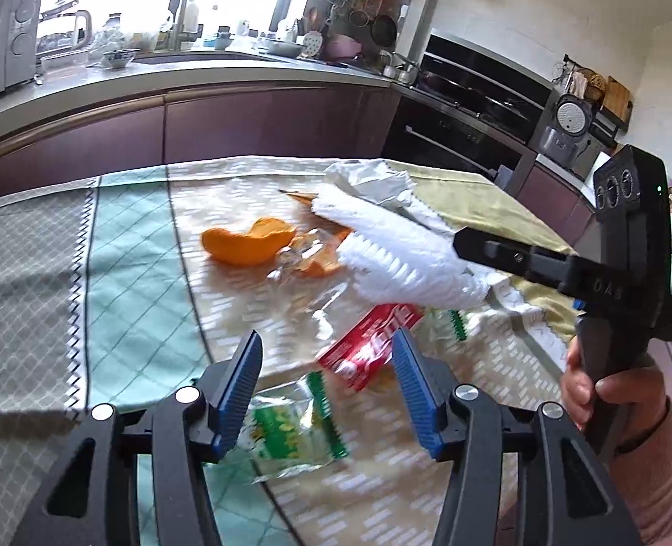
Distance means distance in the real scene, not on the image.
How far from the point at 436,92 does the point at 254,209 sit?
1690 millimetres

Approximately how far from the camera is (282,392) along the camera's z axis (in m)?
0.168

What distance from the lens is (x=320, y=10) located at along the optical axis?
1.284 meters

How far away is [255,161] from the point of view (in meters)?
0.366

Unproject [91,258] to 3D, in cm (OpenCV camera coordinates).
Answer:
(-19.8, -0.9, 18.9)

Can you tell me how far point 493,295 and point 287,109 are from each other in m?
0.849

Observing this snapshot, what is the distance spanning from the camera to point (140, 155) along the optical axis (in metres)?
0.502

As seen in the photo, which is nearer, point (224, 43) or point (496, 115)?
point (224, 43)

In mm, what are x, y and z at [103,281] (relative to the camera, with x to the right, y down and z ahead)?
(-174, 9, 182)

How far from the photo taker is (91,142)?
380 millimetres

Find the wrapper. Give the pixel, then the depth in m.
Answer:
[294, 428], 0.135 m

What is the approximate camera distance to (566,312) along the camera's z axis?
13.07 inches

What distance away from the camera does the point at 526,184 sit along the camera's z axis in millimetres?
1374

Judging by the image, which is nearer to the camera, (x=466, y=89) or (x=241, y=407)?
(x=241, y=407)

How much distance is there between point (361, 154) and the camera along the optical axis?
1.646 m

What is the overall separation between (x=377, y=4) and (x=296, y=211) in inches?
84.22

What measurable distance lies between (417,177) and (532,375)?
38.7cm

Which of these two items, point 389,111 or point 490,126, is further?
point 389,111
